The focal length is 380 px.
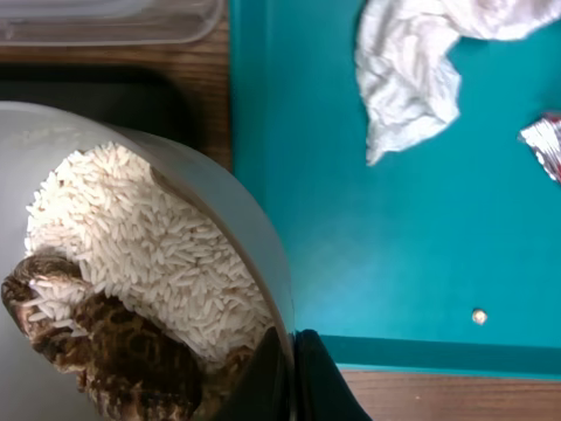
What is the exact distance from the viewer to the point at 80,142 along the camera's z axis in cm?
12.1

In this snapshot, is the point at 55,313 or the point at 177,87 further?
the point at 177,87

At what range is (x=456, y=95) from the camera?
0.617 ft

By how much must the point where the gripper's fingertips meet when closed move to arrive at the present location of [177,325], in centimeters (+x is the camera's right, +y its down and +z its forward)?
(-3.6, 0.4, 3.0)

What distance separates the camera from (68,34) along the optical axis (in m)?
0.200

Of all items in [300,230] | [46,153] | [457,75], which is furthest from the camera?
[300,230]

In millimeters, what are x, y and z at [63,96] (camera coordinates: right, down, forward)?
(-119, -63, 211)

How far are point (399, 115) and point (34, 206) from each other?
16.2cm

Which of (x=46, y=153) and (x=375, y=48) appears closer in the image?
(x=46, y=153)

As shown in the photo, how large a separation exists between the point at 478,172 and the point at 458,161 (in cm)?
1.3

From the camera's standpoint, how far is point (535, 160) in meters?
0.202

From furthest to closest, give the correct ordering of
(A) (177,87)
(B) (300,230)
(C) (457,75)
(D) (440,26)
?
(B) (300,230) > (A) (177,87) > (C) (457,75) > (D) (440,26)

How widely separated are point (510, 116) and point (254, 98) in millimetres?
135

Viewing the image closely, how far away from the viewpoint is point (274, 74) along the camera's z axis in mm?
200

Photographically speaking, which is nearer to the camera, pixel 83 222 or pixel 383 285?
pixel 83 222

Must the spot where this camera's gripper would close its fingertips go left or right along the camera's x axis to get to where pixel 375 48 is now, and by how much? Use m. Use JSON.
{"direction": "right", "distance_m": 0.042}

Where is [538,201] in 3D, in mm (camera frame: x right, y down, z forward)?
(146, -5, 210)

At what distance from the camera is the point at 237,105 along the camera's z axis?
0.647ft

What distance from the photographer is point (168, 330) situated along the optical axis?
4.93 inches

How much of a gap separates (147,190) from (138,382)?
0.060 metres

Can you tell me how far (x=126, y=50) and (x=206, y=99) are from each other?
0.047 metres

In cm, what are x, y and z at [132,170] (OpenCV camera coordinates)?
(-4.7, -1.3, 12.3)

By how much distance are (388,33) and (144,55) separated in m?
0.125

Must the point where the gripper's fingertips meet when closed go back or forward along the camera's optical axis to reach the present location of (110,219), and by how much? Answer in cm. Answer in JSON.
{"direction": "forward", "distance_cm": 2.9}

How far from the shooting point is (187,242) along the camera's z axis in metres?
0.123

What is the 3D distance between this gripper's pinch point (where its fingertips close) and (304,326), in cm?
16.6

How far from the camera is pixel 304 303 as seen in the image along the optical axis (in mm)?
248
